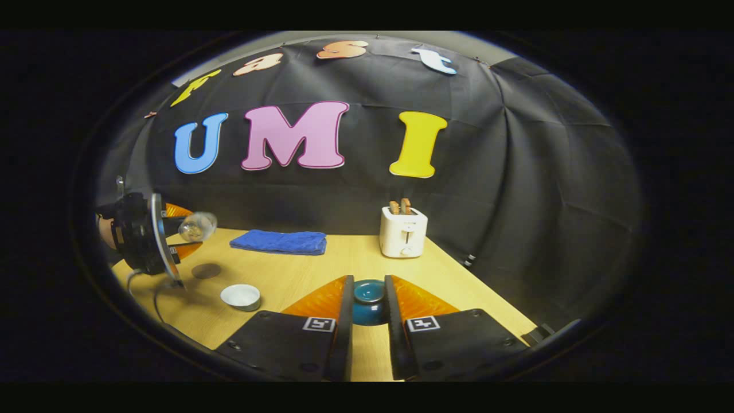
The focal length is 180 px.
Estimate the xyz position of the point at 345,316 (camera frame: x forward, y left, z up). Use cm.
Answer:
(7.9, 1.2, -5.9)

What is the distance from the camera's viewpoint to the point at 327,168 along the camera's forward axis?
52.6 cm

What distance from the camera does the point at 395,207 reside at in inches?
20.50

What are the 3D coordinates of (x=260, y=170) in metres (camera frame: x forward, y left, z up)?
(0.499, 0.380, 0.199)

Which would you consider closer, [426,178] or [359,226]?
[426,178]

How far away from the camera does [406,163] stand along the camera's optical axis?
1.745ft

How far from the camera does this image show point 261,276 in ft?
1.133

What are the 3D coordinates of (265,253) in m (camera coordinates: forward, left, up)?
(0.470, 0.325, -0.119)

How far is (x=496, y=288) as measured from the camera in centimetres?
45.6

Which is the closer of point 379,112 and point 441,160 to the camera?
point 379,112

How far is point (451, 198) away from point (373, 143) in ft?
1.148

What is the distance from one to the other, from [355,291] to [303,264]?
36.6 cm

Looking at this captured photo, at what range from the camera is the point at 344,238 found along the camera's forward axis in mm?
626

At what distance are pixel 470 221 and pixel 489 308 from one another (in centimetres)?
43.9

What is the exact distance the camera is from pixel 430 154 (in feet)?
1.693

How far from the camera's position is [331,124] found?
453 mm

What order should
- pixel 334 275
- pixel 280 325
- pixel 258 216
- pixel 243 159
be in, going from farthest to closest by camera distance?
pixel 258 216 > pixel 243 159 > pixel 334 275 > pixel 280 325

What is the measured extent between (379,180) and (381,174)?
23 millimetres

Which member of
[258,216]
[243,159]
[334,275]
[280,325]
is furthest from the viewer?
[258,216]

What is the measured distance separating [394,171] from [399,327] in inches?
21.25

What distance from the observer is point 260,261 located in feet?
1.359

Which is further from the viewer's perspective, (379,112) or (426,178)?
(426,178)

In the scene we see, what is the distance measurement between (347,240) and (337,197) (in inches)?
6.84
